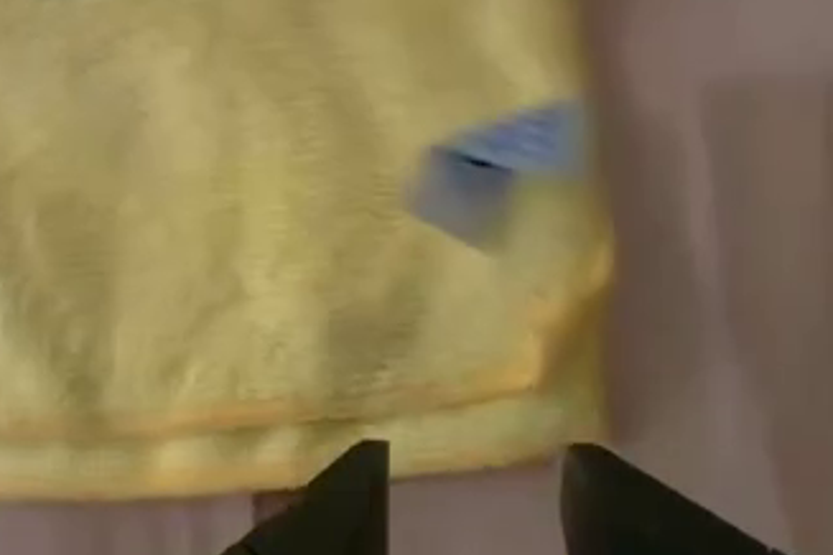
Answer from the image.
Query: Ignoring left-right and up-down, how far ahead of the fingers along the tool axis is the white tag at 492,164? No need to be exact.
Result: 6 centimeters
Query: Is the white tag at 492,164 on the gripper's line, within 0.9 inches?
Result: No
